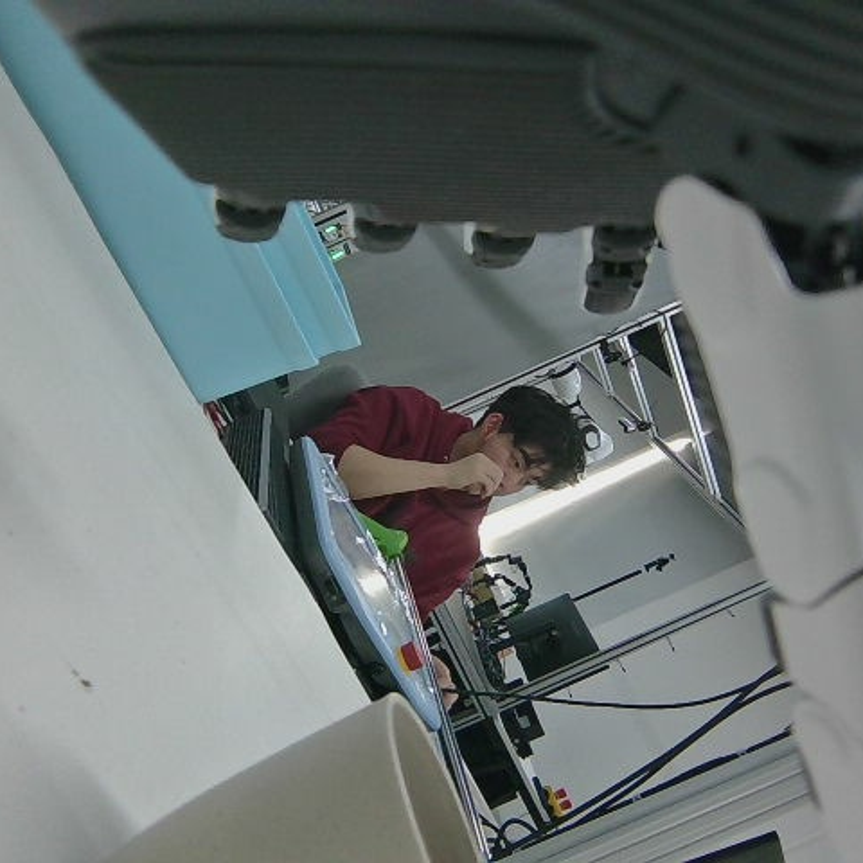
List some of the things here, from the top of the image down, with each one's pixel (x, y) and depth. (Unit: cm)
1. light blue tray: [369, 596]; 83.1 cm
2. red emergency stop button: [409, 655]; 88.4 cm
3. white cup: [371, 784]; 20.4 cm

